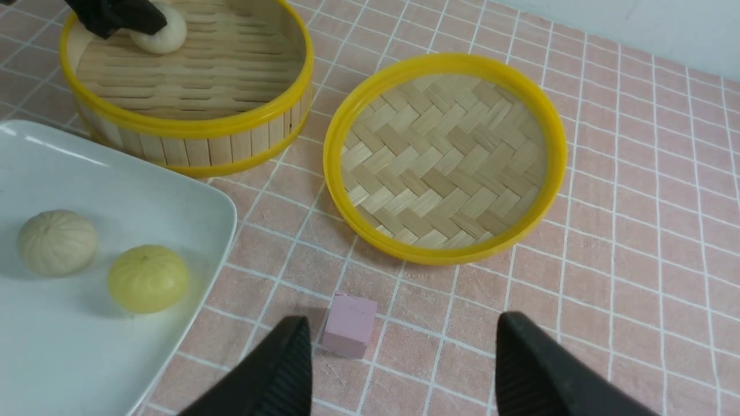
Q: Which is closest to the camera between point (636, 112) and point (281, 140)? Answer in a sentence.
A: Between point (636, 112) and point (281, 140), the one more in the foreground is point (281, 140).
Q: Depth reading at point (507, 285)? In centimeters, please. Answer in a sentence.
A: From the lens, point (507, 285) is about 47.5 cm away.
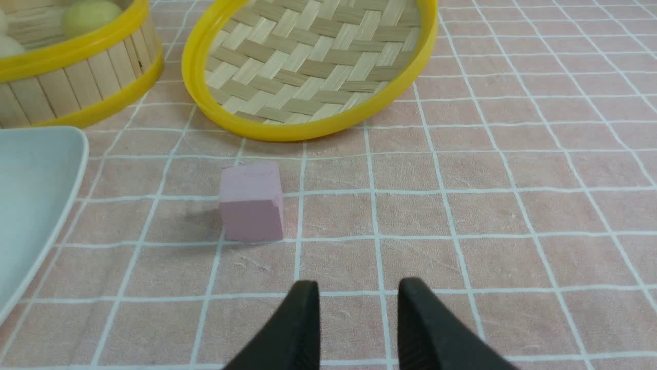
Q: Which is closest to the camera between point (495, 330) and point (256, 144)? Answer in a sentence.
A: Between point (495, 330) and point (256, 144), the one more in the foreground is point (495, 330).
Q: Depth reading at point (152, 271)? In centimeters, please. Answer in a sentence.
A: From the lens, point (152, 271) is about 27.2 cm away.
